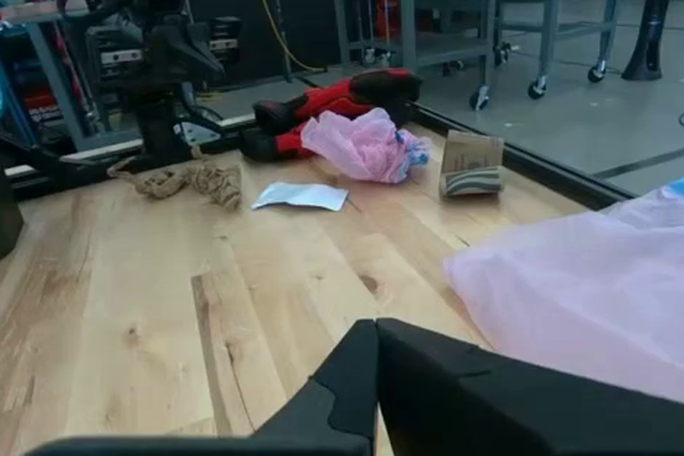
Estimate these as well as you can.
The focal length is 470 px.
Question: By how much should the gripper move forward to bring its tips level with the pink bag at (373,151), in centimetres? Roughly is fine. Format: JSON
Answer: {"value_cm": 43}

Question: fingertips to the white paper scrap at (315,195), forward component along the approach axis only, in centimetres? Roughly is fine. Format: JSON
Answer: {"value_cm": 42}

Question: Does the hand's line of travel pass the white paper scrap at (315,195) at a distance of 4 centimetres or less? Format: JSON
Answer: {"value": false}

